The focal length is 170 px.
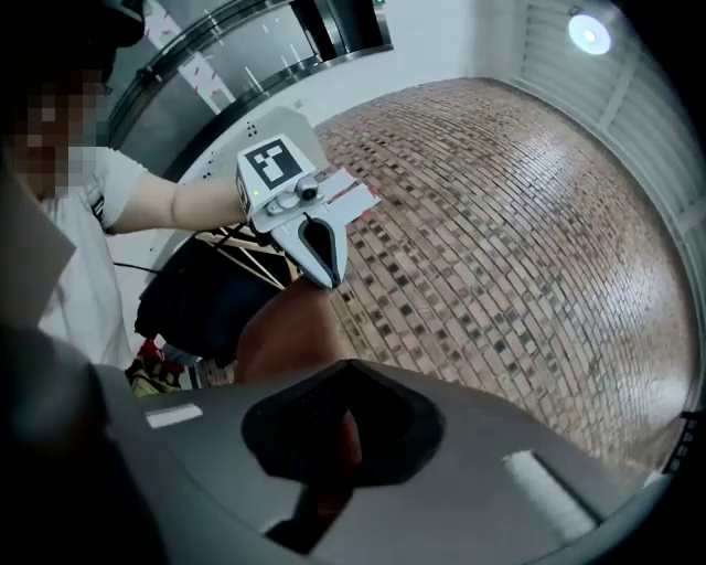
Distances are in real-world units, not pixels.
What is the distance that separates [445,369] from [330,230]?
0.674 metres

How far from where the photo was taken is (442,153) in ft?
2.870

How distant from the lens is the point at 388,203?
0.863 meters

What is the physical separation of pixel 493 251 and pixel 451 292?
30.1cm

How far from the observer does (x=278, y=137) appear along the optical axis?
0.480ft

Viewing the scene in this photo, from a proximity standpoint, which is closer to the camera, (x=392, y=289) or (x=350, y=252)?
(x=392, y=289)

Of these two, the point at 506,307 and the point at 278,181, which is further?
the point at 506,307

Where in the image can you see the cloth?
(292, 330)

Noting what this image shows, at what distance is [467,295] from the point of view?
2.025 feet

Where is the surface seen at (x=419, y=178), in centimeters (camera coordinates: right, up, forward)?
(39.9, 59.4, 86.0)

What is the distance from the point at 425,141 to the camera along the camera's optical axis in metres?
0.951

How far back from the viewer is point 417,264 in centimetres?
72.0

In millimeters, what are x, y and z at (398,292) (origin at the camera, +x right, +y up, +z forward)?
(202, -63, 707)

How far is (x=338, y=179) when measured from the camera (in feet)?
3.400

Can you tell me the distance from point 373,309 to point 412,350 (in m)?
0.235

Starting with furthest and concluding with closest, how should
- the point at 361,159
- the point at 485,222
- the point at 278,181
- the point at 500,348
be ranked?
the point at 361,159, the point at 485,222, the point at 500,348, the point at 278,181

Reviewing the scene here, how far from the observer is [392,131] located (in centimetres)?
107.9

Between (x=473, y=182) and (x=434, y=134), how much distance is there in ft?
1.940
